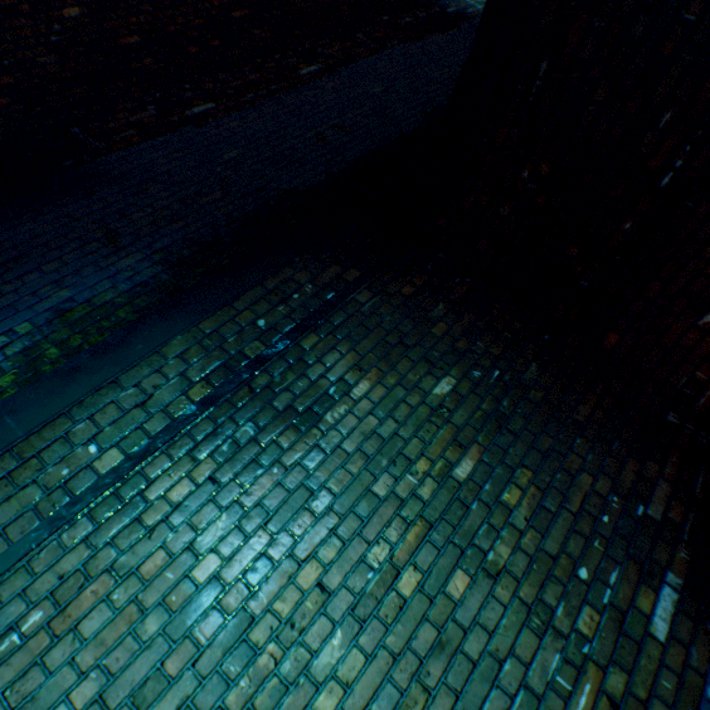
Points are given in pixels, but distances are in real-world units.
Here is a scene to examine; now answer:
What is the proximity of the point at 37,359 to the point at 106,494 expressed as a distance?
98cm

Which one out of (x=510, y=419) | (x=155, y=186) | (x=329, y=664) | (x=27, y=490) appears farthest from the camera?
(x=155, y=186)

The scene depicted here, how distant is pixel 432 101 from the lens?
15.7ft

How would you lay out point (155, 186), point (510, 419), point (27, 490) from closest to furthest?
point (27, 490)
point (510, 419)
point (155, 186)

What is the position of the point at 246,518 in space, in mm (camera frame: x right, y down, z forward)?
(-534, 805, 1941)

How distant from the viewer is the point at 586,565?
198 cm

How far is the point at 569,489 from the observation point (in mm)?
2205

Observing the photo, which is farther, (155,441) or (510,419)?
(510,419)

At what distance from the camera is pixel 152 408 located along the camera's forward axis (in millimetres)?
2223

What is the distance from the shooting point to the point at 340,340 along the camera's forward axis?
263 cm

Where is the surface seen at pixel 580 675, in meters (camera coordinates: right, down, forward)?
(0.99, 1.41, 1.71)

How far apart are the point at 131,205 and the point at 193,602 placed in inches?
112

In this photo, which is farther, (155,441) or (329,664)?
(155,441)

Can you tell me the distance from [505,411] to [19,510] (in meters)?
2.59

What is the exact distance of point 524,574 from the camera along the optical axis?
192cm

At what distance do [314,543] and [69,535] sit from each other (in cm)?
112

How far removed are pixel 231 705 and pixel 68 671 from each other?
2.16ft

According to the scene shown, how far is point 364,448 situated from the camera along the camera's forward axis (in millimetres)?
2216

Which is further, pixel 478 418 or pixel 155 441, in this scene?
pixel 478 418

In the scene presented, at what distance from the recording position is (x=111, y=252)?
9.40 ft

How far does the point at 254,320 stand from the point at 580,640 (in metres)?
2.44

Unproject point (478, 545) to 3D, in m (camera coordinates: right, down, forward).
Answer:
(0.62, 0.96, 1.98)

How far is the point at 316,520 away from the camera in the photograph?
1.97 meters
